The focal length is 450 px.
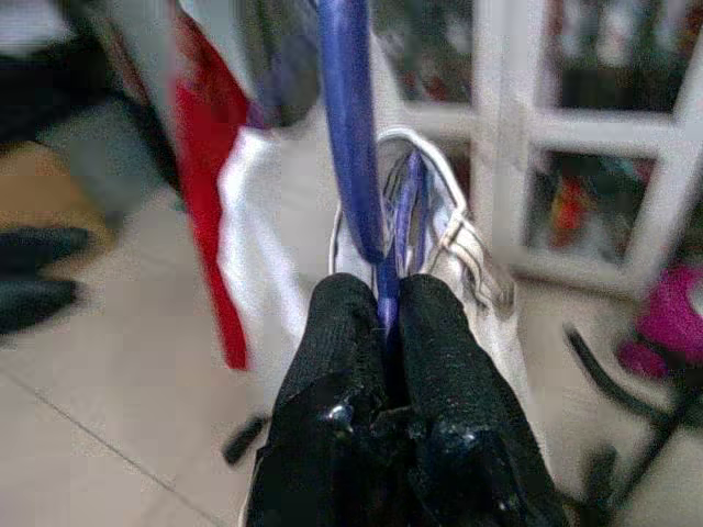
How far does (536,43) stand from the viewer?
2.584ft

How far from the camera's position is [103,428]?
101.9 cm

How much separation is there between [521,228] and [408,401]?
1034mm

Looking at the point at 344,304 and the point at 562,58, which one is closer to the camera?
the point at 344,304

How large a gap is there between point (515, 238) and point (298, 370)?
1.06m

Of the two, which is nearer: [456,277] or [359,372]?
[359,372]

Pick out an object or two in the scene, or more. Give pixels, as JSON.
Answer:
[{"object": "purple hanger", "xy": [349, 132]}]

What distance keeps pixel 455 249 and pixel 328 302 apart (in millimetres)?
63

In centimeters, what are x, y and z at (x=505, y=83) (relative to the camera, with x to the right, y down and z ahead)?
(29.7, -33.8, 85.0)

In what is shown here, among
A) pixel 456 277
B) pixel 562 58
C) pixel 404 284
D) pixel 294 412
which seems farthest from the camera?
pixel 562 58

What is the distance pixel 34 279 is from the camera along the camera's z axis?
0.20 m

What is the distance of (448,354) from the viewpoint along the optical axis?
0.07m

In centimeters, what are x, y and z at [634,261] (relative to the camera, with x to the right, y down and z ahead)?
(60.6, 0.7, 94.3)

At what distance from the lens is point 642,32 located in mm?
760

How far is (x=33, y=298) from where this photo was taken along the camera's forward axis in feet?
0.63

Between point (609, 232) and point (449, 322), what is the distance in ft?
3.49

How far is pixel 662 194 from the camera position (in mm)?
844

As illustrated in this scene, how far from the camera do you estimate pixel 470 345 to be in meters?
0.07
